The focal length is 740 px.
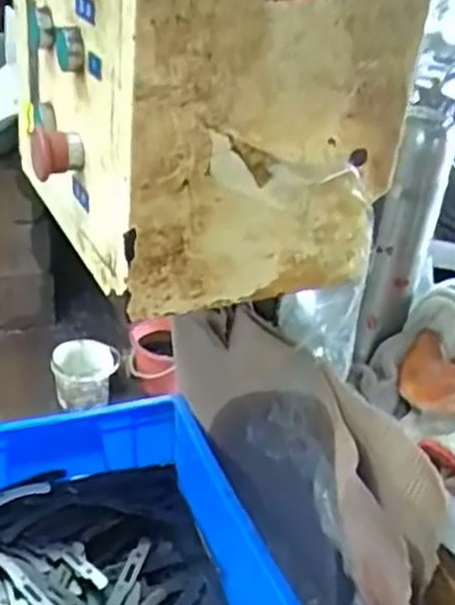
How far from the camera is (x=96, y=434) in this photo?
32.72 inches

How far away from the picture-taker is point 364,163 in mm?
519

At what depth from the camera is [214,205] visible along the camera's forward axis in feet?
1.567

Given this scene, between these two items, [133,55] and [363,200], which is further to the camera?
[363,200]

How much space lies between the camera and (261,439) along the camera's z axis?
2.325 feet

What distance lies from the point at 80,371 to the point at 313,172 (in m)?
1.569

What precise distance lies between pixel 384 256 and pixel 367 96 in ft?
0.653

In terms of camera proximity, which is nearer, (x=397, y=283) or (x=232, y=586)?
(x=397, y=283)

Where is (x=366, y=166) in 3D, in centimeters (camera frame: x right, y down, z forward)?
(9.6, -9.5, 52.2)

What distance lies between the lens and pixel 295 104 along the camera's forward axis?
47.1 centimetres

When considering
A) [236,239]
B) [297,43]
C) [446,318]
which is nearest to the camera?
[297,43]

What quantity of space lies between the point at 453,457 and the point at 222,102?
298 millimetres

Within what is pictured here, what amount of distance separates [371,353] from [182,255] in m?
0.269

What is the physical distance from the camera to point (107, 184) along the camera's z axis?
0.485 metres

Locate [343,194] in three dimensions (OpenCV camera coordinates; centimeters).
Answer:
(8.0, -7.6, 52.1)

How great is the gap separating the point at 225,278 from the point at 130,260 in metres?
0.075

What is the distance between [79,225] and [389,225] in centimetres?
26.7

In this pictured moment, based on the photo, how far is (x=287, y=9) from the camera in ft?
1.447

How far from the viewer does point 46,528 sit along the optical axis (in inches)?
30.86

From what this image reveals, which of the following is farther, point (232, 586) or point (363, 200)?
point (232, 586)

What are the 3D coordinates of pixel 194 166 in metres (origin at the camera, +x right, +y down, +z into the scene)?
(-0.021, -0.085, 0.458)

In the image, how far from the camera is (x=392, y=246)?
0.651m

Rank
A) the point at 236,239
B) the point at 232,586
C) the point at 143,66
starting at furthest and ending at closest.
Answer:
the point at 232,586, the point at 236,239, the point at 143,66
